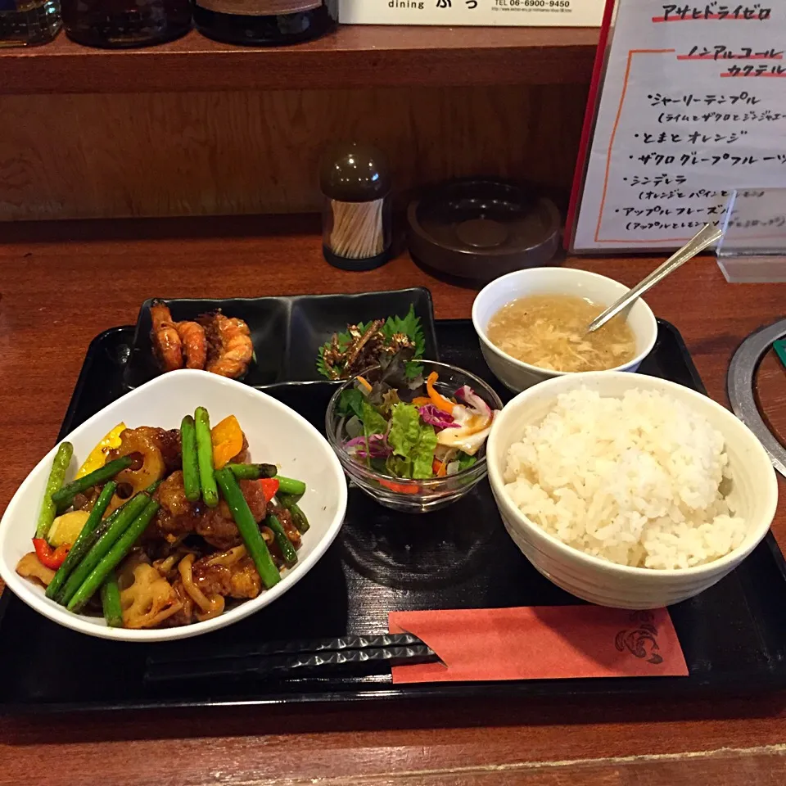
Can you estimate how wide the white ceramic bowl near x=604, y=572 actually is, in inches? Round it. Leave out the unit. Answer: 5
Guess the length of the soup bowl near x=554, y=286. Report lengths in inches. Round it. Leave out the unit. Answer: 4
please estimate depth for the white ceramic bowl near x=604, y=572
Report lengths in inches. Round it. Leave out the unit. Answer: 17
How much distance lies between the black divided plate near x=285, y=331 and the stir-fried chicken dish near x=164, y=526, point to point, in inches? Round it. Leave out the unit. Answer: 7
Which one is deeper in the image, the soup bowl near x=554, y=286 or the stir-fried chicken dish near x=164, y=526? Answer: soup bowl
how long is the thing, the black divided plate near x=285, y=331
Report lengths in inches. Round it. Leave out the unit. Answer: 7
